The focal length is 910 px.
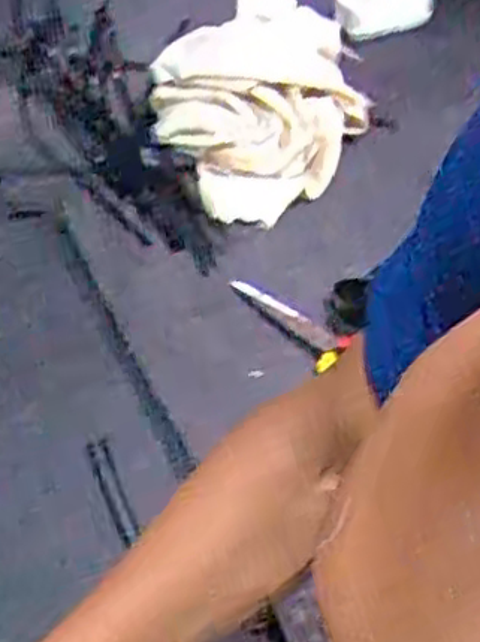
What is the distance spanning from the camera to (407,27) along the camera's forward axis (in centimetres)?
122.4

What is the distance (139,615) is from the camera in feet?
1.52

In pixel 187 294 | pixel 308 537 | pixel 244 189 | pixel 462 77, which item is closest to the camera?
pixel 308 537

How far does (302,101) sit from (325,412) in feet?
2.22

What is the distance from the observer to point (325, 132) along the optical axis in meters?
1.05

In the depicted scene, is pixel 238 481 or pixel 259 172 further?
pixel 259 172

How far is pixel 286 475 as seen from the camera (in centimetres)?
45.6

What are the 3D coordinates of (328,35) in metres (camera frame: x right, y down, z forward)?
(0.106, -0.345, 1.123)

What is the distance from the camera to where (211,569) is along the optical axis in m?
0.46

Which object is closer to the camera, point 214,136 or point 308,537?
point 308,537

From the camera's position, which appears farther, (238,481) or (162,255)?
(162,255)

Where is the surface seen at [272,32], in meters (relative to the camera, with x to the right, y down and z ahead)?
(0.038, -0.339, 1.091)

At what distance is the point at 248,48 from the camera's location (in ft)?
3.51

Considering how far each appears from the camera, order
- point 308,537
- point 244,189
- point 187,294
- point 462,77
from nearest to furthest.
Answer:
1. point 308,537
2. point 187,294
3. point 244,189
4. point 462,77

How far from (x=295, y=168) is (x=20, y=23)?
369mm

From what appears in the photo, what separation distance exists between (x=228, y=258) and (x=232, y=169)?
12.6cm

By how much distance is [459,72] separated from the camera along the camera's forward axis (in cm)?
124.4

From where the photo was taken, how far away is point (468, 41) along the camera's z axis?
4.219 ft

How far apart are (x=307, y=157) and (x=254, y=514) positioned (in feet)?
2.13

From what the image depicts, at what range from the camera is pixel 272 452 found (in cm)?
45.9

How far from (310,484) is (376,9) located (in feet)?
3.01

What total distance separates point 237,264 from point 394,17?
497 millimetres

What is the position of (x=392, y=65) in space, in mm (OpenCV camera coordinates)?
(189, -318, 1158)
